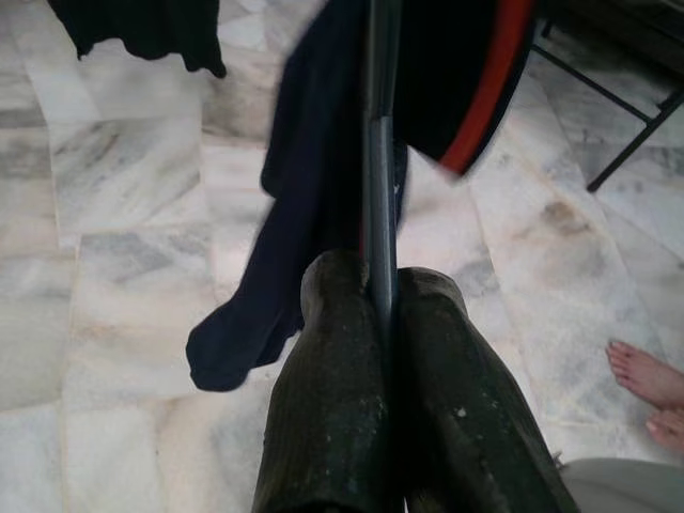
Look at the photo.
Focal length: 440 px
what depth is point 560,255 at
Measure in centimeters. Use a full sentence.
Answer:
From where the picture was taken, point 560,255 is about 99.0 centimeters away.
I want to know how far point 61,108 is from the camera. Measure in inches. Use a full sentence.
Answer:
Point 61,108 appears at a camera distance of 39.9 inches.
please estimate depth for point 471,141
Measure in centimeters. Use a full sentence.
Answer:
In camera coordinates, point 471,141 has a depth of 14.2 centimeters.
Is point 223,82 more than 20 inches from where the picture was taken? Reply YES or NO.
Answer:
YES.
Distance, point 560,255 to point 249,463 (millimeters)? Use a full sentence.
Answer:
Between point 560,255 and point 249,463, the distance is 791 millimeters.
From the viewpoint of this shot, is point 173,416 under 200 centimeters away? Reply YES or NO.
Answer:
YES.
